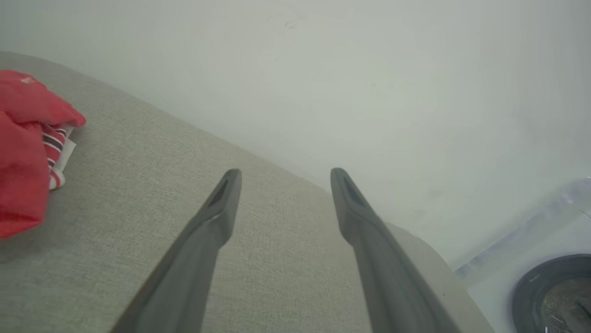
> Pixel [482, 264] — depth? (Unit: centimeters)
~103.5 centimeters
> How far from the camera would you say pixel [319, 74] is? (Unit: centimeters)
~56.1 centimeters
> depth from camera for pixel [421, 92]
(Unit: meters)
~0.611 meters
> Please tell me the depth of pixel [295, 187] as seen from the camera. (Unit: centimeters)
~45.4 centimeters
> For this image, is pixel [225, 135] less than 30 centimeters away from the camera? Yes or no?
no
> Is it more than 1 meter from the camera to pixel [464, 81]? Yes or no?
no
